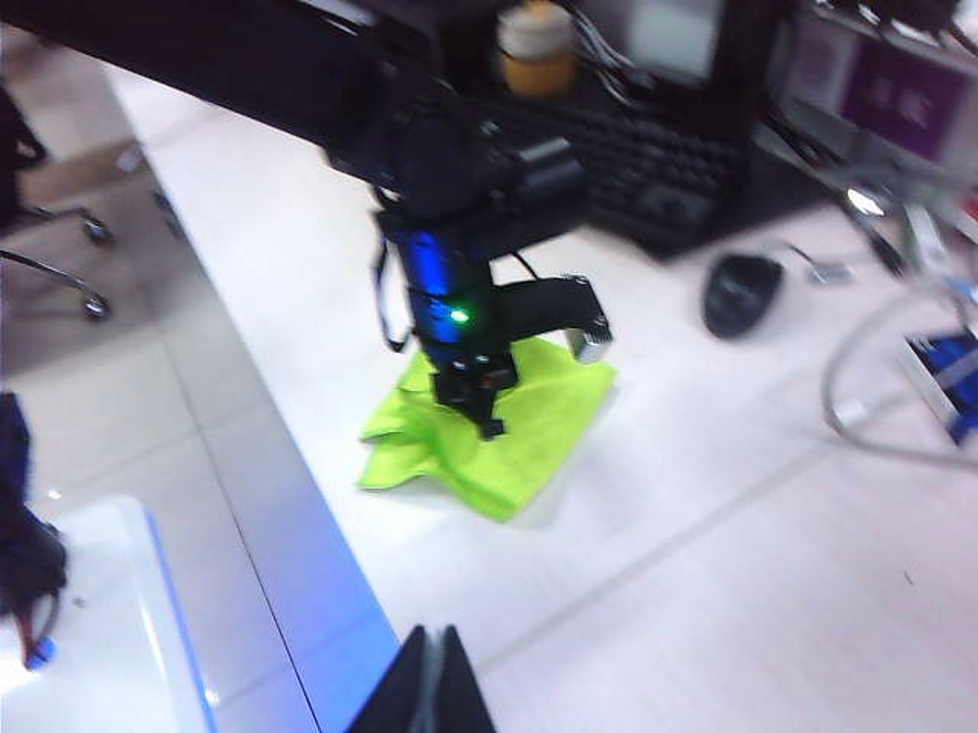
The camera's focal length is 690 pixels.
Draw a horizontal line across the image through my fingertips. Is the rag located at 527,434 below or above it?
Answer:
above
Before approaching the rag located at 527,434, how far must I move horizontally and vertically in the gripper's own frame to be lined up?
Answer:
24 millimetres to the right, then 240 millimetres down
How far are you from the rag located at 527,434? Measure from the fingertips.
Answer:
433 millimetres
